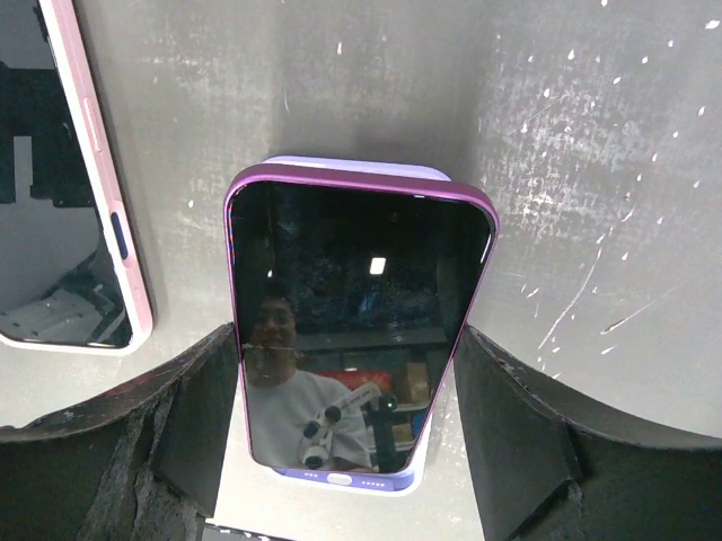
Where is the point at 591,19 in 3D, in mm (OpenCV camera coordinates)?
(67, -74, 127)

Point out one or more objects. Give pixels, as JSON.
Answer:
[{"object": "lavender phone case", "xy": [352, 166]}]

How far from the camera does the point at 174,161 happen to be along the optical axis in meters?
0.161

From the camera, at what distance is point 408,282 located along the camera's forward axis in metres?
0.126

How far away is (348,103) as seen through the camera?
0.145m

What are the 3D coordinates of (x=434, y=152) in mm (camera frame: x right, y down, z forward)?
(25, -41, 149)

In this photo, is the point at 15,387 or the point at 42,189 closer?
the point at 42,189

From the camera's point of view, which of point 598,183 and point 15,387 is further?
point 15,387

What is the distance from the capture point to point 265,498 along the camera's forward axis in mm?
236

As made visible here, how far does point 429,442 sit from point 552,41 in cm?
16.7

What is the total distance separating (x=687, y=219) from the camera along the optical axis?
0.148 m

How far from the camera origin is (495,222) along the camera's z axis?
0.371 feet

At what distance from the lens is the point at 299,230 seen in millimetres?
116

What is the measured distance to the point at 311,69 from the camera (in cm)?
14.2

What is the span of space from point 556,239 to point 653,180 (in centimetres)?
3.5

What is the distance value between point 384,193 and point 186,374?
0.205 ft

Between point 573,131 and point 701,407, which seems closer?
point 573,131
